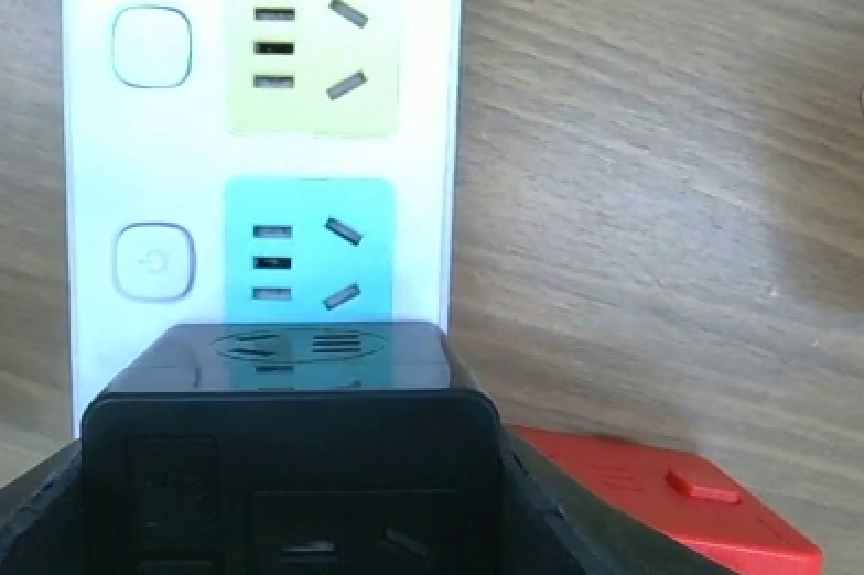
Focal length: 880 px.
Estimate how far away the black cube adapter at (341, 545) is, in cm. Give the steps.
True span ≈ 5.6 cm
Edges: (90, 549), (496, 544)
Span in the image = √((496 - 90)² + (549 - 544)²) = 406 px
Distance = focal length · true span / span in the image = 880 · 5.6 / 406 = 12.1 cm
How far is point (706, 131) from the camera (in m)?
0.192
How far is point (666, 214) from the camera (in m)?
0.196
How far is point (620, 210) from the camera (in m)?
0.196
